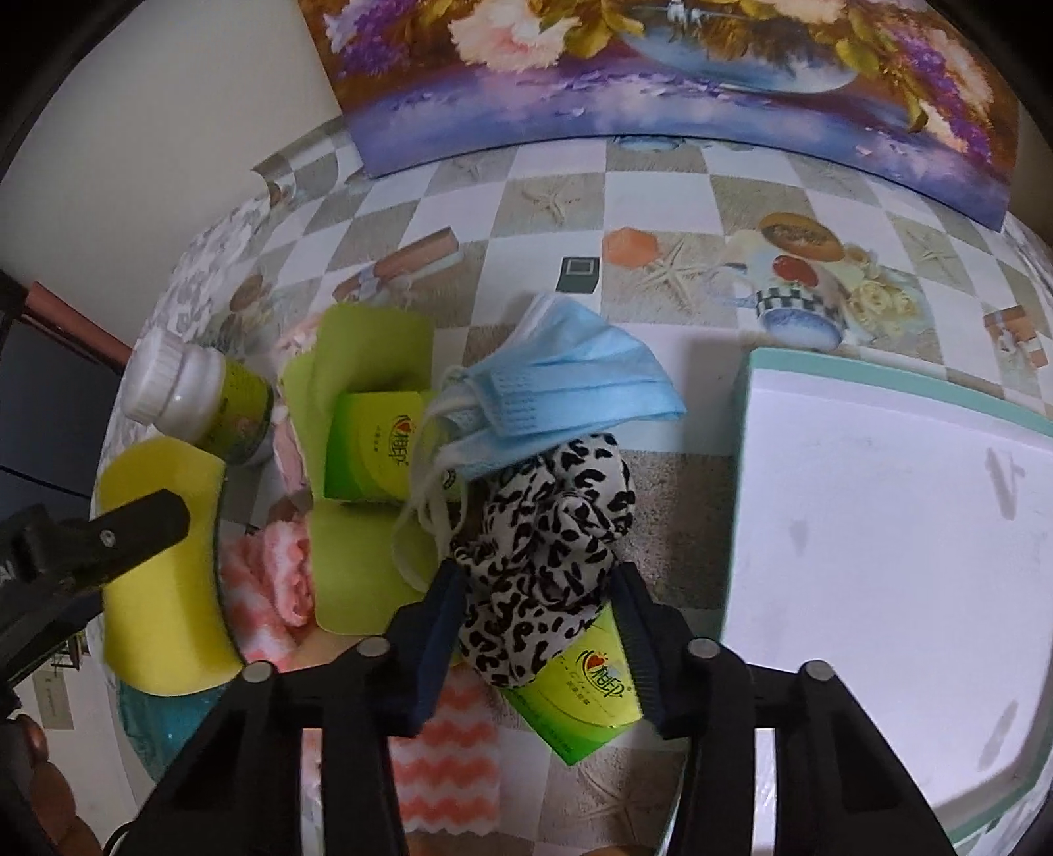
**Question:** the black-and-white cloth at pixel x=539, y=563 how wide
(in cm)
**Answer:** 4.1 centimeters

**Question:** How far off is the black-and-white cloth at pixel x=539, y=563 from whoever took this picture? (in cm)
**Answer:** 11.2 centimeters

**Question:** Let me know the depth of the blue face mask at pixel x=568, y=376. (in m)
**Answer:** 0.138 meters

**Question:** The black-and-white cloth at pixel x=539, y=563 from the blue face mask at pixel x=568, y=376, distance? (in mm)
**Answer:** 65 millimeters

